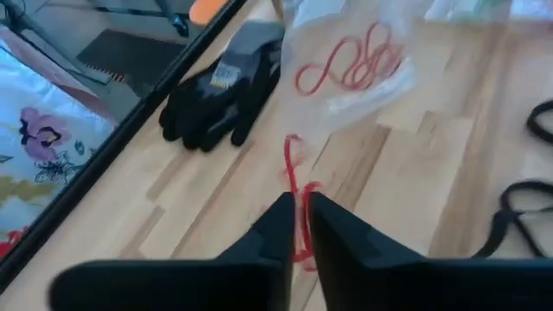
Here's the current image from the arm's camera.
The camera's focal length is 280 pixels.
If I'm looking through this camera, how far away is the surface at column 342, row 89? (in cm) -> 34.1
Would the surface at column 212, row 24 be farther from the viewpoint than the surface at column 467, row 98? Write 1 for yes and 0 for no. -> 1
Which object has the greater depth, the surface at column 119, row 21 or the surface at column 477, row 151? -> surface at column 119, row 21
